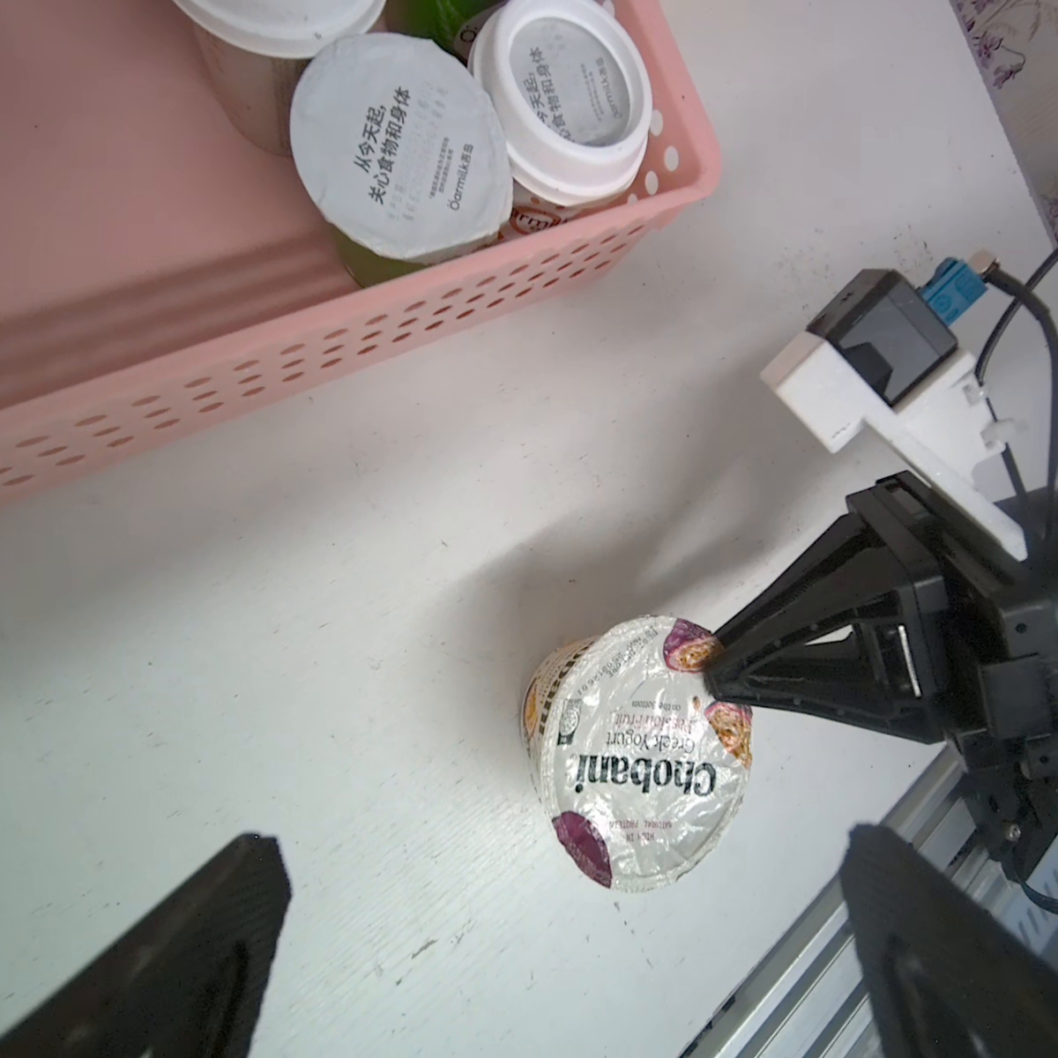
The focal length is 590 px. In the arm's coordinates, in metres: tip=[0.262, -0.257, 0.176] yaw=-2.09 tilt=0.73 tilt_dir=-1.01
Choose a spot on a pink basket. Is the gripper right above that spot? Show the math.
Pink basket: pixel (34, 277)
Where the gripper would land: (415, 713)
Gap right in the image ≈ -0.140 m
Gap up in the image ≈ 0.150 m
Image right, in the arm's axes = (cos(yaw), sin(yaw)) = (cos(-2.09), sin(-2.09)) = (-0.496, -0.868)
Image up, in the arm's axes = (-sin(yaw), cos(yaw)) = (0.868, -0.496)
Move = gap right × image right + gap up × image up = -0.140 × (-0.496, -0.868) + 0.150 × (0.868, -0.496) = (0.200, 0.047) m
New position = tip + move = (0.262, -0.257) + (0.200, 0.047) = (0.462, -0.210) m
Length of the move = √(0.200² + 0.047²) = 0.205 m
Lined up (within 0.02 m)? 0.205 ≥ 0.02, so no
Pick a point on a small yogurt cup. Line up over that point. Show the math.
Small yogurt cup: pixel (557, 68)
Where the gripper would land: (415, 713)
Gap right in the image ≈ 0.031 m
Gap up in the image ≈ 0.224 m
Image right, in the arm's axes = (cos(yaw), sin(yaw)) = (cos(-2.09), sin(-2.09)) = (-0.496, -0.868)
Image up, in the arm's axes = (-sin(yaw), cos(yaw)) = (0.868, -0.496)
Move = gap right × image right + gap up × image up = 0.031 × (-0.496, -0.868) + 0.224 × (0.868, -0.496) = (0.179, -0.138) m
New position = tip + move = (0.262, -0.257) + (0.179, -0.138) = (0.441, -0.395) m
Length of the move = √(0.179² + (-0.138)²) = 0.226 m
Already lined up (within 0.02 m)? 0.226 ≥ 0.02, so no
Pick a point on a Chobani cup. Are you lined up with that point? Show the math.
Chobani cup: pixel (640, 751)
Where the gripper would land: (415, 713)
Gap right in the image ≈ 0.070 m
Gap up in the image ≈ -0.007 m
Image right, in the arm's axes = (cos(yaw), sin(yaw)) = (cos(-2.09), sin(-2.09)) = (-0.496, -0.868)
Image up, in the arm's axes = (-sin(yaw), cos(yaw)) = (0.868, -0.496)
Move = gap right × image right + gap up × image up = 0.070 × (-0.496, -0.868) + (-0.007) × (0.868, -0.496) = (-0.041, -0.057) m
New position = tip + move = (0.262, -0.257) + (-0.041, -0.057) = (0.221, -0.314) m
Length of the move = √((-0.041)² + (-0.057)²) = 0.070 m
Lined up (within 0.02 m)? 0.070 ≥ 0.02, so no
